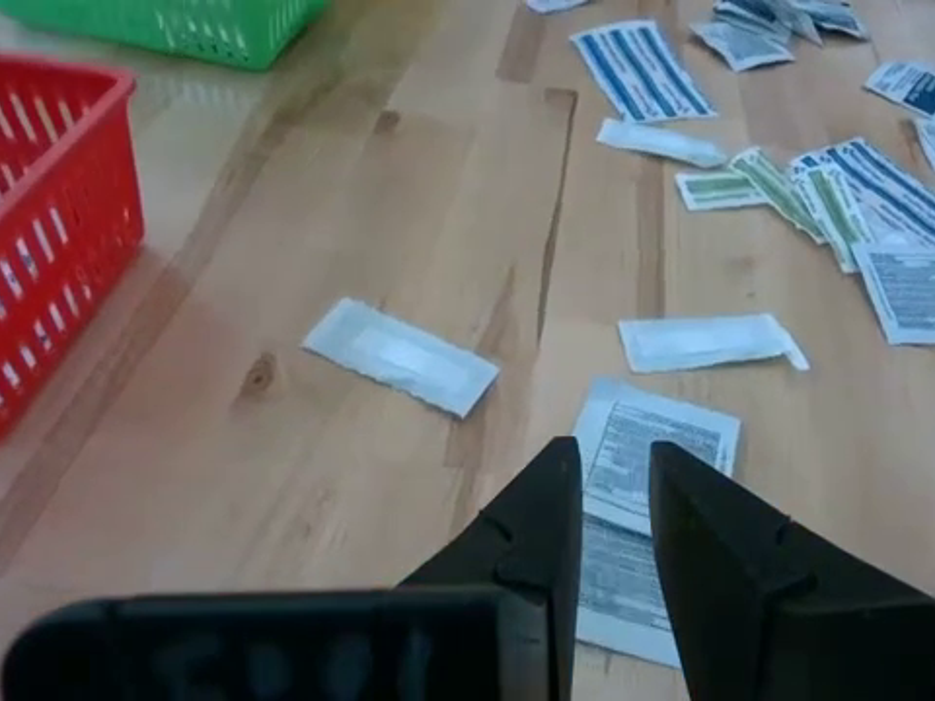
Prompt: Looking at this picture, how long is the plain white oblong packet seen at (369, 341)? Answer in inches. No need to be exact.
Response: Around 2 inches long.

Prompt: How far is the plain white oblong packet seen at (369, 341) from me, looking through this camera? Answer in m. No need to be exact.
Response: Around 0.21 metres.

